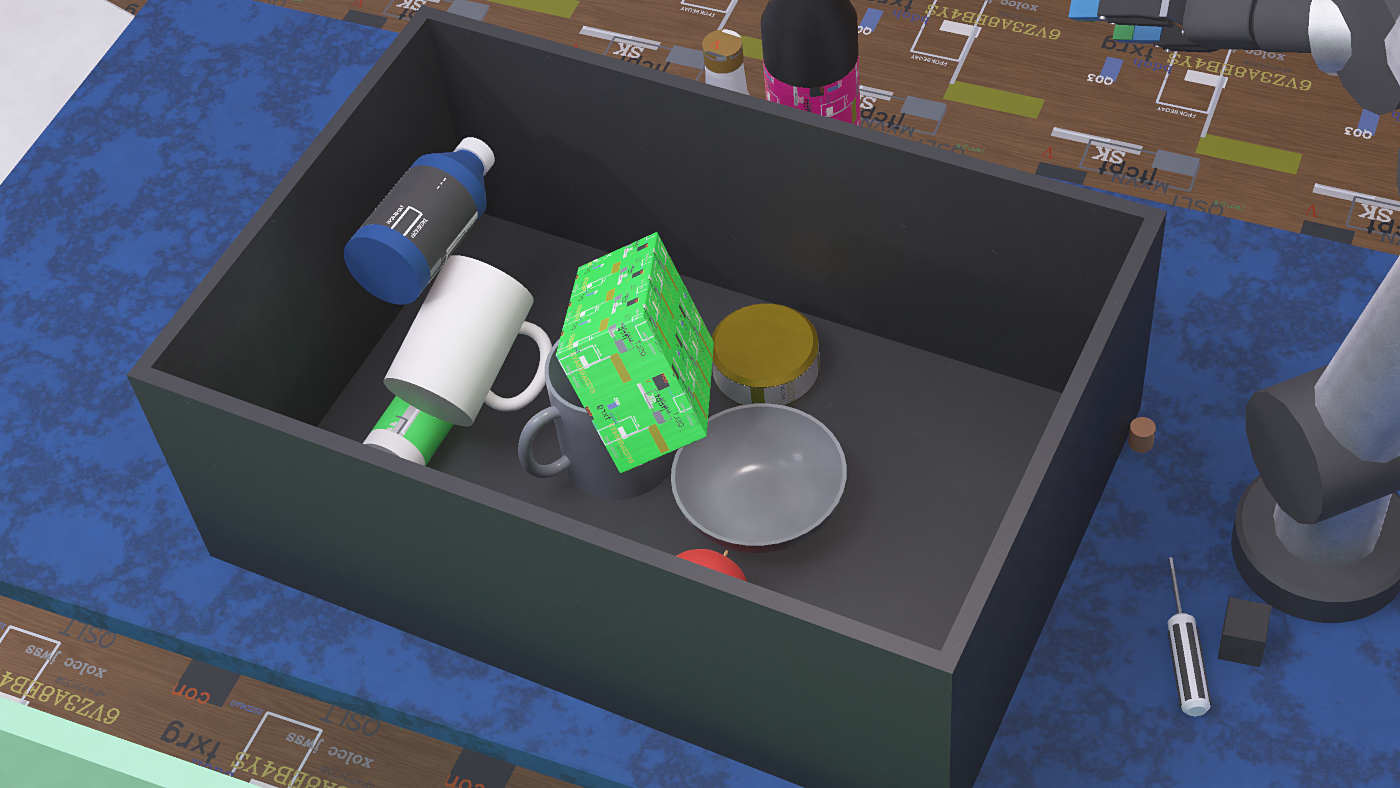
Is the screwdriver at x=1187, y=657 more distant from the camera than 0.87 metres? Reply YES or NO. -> YES
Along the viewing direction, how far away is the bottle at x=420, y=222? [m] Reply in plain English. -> The camera is 1.56 metres from the bottle at x=420, y=222.
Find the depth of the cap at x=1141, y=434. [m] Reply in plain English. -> Maybe 1.59 metres.
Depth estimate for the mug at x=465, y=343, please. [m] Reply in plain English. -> I'd estimate 1.57 metres.
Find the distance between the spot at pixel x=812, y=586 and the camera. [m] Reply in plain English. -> Around 1.55 metres.
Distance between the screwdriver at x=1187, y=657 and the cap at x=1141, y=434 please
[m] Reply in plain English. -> Around 0.19 metres, point to point.
